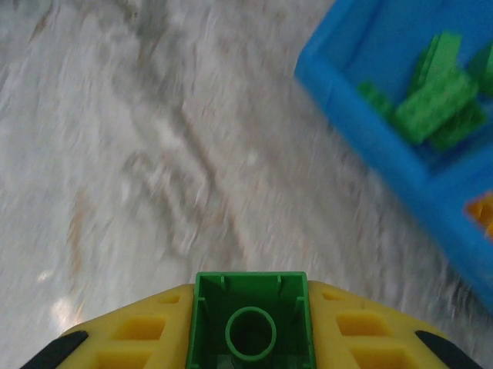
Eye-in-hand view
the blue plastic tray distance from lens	12.2 inches
